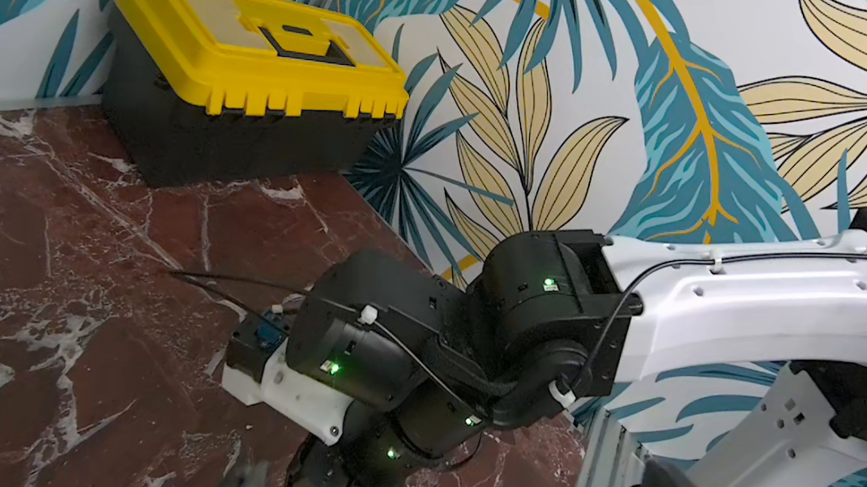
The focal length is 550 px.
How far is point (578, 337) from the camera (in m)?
0.275
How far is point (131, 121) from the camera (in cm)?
61.0
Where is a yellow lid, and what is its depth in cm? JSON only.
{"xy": [245, 49], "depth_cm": 58.3}
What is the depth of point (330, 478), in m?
0.332
